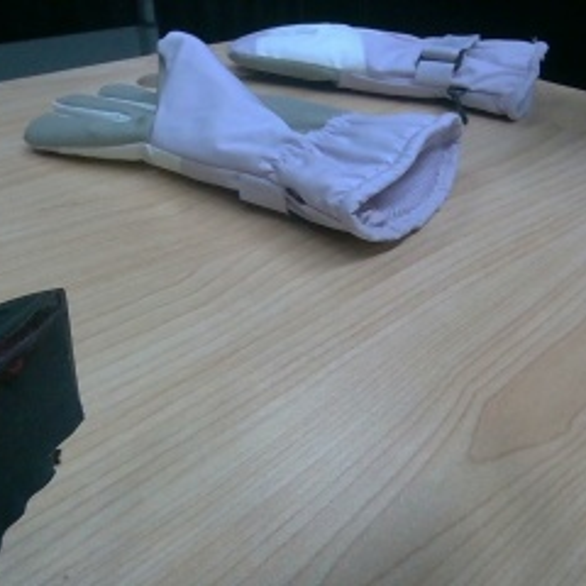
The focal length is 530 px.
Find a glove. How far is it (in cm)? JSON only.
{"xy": [477, 72], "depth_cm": 36.7}
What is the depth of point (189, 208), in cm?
26.9
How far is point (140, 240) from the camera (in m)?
0.244
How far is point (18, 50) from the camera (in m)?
1.008
